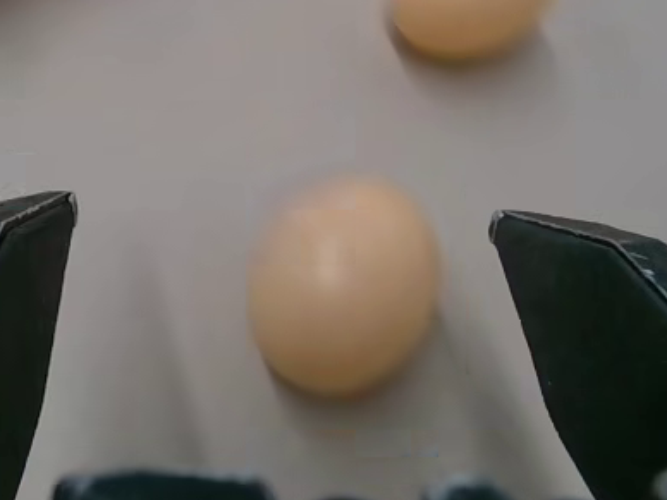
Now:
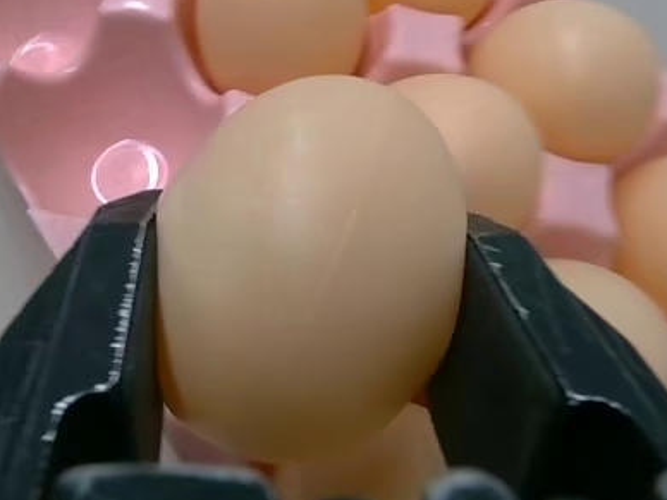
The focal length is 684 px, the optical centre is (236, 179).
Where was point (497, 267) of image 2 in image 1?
on the gripper
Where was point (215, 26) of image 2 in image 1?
out of view
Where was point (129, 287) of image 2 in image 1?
on the gripper
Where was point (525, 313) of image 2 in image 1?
on the gripper
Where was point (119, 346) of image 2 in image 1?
on the gripper
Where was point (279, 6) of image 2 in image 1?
out of view
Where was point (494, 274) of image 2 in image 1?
on the gripper
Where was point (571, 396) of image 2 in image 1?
on the gripper
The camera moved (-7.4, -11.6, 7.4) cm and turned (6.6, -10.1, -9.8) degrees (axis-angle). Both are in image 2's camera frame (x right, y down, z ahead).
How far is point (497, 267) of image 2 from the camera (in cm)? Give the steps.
Same point in image 1: it moves with the camera, so can't triangulate
Estimated depth: about 7.2 cm
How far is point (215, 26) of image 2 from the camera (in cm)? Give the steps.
Same point in image 1: out of view, so can't triangulate
Estimated depth: about 14.7 cm
